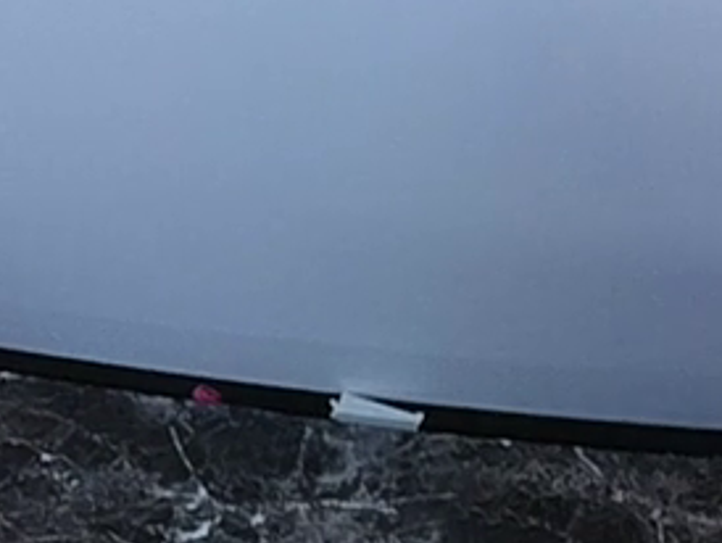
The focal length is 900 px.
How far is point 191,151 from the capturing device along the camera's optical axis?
1.713 ft

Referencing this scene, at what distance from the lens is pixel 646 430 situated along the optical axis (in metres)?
0.580

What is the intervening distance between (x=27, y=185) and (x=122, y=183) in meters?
0.075

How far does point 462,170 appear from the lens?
48.9cm

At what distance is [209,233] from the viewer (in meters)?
0.562

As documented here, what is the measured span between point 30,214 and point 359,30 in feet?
0.908

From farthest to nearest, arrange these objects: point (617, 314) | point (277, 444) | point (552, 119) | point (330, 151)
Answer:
point (277, 444) > point (617, 314) > point (330, 151) > point (552, 119)

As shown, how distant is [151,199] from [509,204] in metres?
0.221

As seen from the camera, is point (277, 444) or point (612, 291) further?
point (277, 444)

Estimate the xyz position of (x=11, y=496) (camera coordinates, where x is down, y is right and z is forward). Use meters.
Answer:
(0.149, -0.236, 0.565)

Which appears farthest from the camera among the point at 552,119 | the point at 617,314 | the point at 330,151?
the point at 617,314

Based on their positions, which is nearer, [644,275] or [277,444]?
[644,275]

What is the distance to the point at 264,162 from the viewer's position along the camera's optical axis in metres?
0.515

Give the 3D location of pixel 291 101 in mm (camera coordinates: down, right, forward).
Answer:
(-92, -39, 484)

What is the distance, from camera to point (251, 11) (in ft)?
1.483

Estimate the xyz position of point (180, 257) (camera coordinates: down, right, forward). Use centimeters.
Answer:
(-0.9, -11.7, 58.1)

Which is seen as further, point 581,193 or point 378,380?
point 378,380

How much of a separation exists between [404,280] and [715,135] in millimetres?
208

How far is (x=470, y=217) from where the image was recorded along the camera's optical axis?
1.670 feet

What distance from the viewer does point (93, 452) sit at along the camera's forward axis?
1.935ft

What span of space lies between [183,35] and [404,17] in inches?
4.82

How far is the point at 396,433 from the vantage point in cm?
58.4

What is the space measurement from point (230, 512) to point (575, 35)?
13.68 inches
